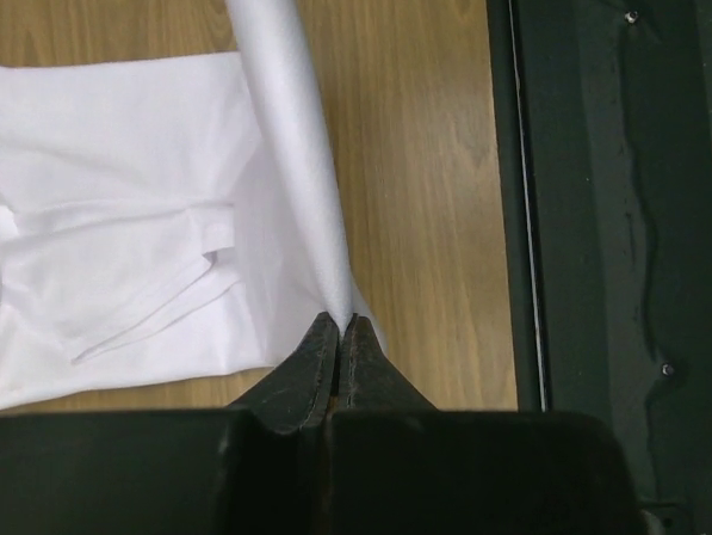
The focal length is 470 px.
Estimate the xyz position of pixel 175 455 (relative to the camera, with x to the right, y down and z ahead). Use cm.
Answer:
(-1.2, 1.3, 3.2)

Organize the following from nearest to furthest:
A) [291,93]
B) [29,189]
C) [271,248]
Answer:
[291,93] → [271,248] → [29,189]

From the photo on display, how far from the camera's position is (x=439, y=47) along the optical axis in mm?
324

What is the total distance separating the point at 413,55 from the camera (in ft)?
1.062

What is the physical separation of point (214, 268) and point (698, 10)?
37.8 centimetres

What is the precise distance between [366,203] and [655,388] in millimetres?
228

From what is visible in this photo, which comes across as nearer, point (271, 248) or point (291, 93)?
point (291, 93)

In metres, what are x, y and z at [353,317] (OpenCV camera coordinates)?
(-0.001, 0.015, 0.137)

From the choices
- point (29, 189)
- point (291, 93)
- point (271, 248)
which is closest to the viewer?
point (291, 93)

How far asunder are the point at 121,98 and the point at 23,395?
21.1 centimetres

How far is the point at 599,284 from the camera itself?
1.009ft

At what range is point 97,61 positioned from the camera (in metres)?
0.326

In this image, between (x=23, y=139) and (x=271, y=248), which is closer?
(x=271, y=248)

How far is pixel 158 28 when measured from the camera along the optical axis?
1.075ft

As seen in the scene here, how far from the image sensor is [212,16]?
12.90 inches

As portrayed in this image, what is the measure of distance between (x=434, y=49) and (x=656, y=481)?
32.5 cm

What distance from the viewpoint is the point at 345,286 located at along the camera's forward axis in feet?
0.459

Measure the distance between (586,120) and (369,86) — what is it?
151 mm

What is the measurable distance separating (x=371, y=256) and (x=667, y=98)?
231mm

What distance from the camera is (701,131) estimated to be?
313 mm

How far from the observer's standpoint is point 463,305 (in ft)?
1.020

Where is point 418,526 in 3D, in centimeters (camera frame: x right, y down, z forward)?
(0.4, 1.6, 2.9)
